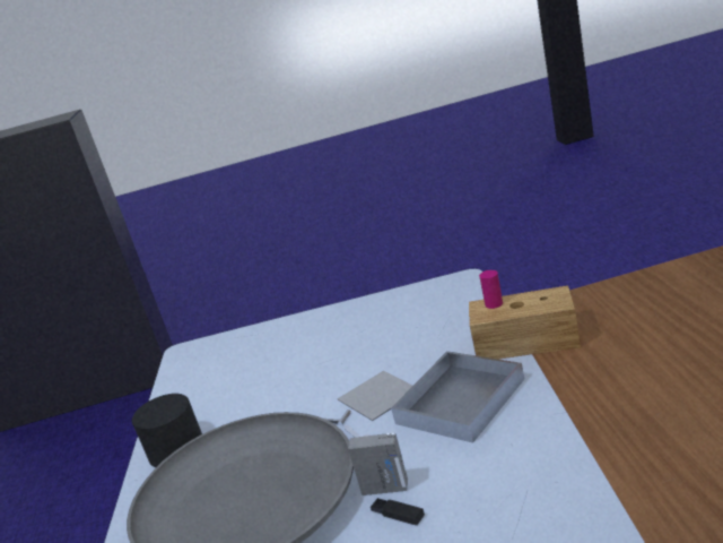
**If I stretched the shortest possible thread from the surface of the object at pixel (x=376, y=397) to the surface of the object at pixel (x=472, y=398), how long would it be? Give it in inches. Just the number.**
0.3

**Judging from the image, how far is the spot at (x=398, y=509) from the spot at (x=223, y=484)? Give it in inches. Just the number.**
7.4

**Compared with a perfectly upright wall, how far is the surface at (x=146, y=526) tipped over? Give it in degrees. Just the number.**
60

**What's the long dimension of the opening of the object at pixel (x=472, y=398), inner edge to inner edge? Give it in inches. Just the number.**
3.9

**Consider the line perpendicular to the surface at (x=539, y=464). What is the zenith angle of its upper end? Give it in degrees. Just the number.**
0

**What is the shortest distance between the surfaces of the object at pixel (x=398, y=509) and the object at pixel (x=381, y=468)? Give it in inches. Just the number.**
0.4

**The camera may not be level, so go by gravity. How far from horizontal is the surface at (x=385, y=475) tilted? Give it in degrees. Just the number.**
90

